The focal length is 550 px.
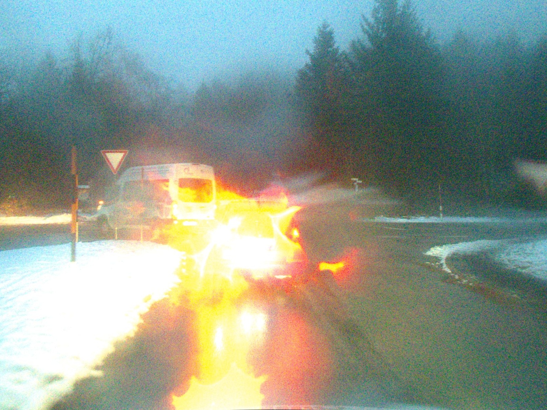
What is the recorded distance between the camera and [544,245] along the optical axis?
17.7 meters

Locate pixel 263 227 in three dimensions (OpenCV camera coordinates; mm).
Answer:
(-172, 365, 9465)

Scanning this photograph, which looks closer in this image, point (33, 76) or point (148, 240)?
point (148, 240)

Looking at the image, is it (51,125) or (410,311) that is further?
(51,125)

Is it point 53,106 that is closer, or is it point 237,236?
point 237,236

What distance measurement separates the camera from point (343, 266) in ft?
43.1

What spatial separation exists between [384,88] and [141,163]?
37.9 meters

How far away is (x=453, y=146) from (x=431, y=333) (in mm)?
50715

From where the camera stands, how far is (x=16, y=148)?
121 feet

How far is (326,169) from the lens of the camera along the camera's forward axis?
54.2 meters

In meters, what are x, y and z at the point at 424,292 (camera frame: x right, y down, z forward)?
(2.63, 1.44, 9.59)

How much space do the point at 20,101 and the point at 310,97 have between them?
26.9 metres

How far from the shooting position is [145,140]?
17.4 m

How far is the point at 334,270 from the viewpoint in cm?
1258

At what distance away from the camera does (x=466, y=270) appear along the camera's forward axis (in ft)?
39.2

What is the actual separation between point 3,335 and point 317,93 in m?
52.3

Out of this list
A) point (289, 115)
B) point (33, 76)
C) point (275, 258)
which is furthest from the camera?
point (289, 115)

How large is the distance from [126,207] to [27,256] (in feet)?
30.8

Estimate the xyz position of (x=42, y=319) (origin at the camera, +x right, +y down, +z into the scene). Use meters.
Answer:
(-2.59, 1.23, 6.21)

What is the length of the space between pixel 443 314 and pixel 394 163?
139ft

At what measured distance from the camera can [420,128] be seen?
2103 inches

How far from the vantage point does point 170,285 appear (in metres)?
9.51

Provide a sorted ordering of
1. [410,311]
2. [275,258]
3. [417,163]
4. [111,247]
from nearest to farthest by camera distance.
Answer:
[410,311] → [275,258] → [111,247] → [417,163]
